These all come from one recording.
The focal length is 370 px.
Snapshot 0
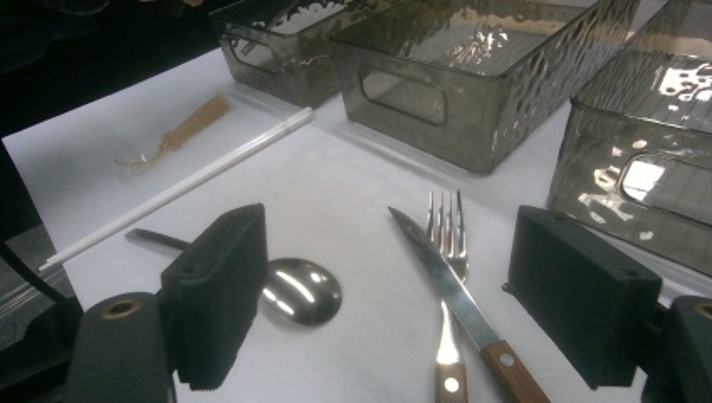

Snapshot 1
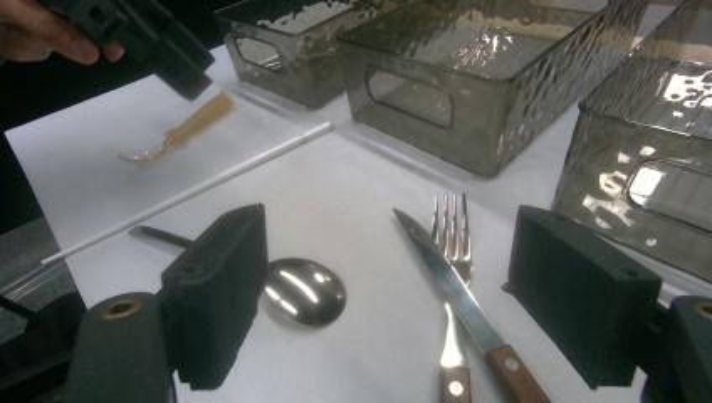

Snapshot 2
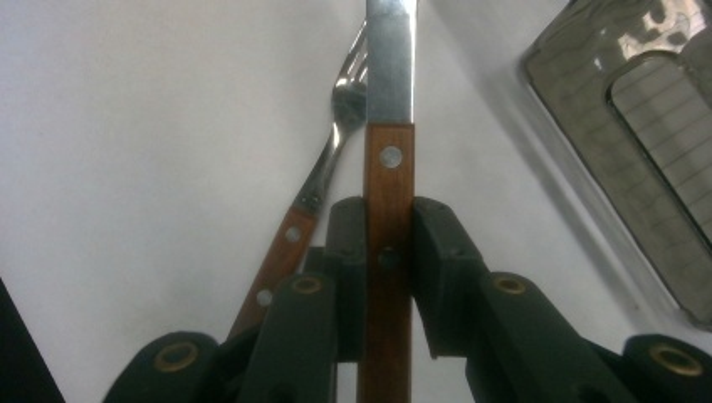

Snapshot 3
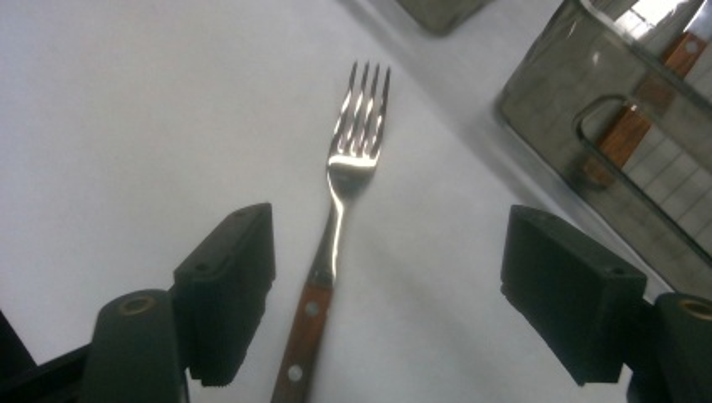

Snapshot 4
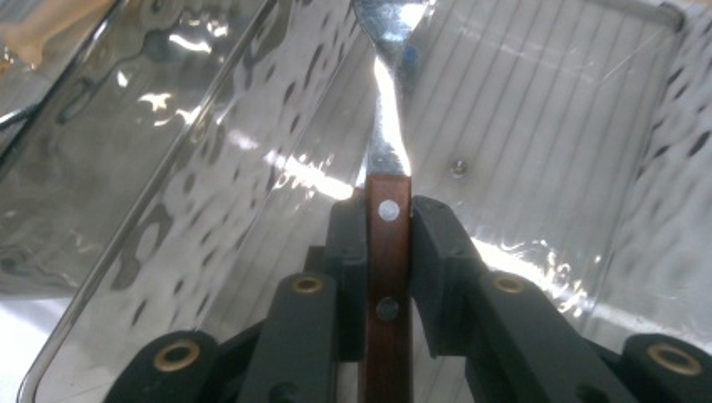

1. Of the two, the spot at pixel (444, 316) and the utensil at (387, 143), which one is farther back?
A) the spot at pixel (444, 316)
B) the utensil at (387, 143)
B
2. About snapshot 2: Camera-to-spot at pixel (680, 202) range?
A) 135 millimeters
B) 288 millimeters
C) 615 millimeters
A
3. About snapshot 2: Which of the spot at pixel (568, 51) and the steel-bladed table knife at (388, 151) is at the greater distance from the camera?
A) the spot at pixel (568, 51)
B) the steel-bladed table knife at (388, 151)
A
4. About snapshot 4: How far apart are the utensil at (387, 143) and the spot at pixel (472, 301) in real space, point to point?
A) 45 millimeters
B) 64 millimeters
A
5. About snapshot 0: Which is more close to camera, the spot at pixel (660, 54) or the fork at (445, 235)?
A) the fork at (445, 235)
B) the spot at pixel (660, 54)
A
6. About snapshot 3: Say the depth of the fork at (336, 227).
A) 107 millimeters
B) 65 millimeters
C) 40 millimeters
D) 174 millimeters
D
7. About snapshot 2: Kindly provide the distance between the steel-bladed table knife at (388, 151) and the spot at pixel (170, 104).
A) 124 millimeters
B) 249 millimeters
A
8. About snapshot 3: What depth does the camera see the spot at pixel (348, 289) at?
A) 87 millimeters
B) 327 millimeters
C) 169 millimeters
C
